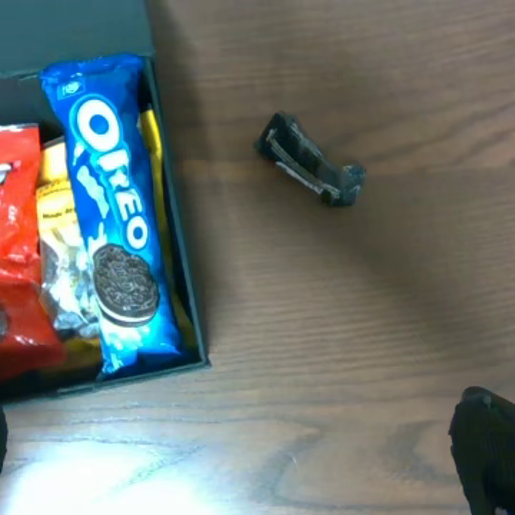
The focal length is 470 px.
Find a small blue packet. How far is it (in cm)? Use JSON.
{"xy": [90, 86], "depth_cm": 25.2}
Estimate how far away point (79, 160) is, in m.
0.250
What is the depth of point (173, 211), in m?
0.254
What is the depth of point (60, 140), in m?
0.298
